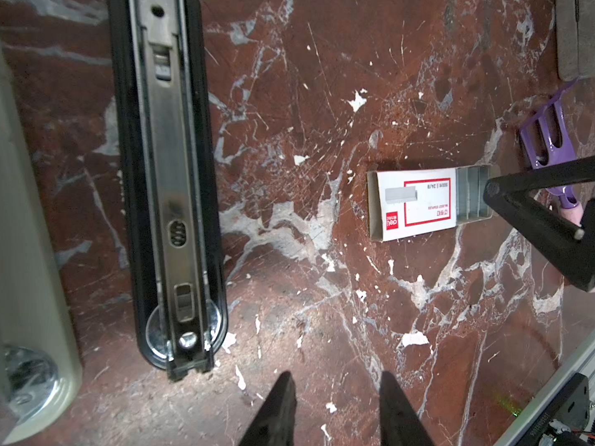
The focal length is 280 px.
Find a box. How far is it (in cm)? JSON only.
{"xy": [425, 201], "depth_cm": 18.4}
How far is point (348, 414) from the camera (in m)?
0.18
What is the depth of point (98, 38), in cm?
10.9
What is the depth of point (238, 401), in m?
0.15
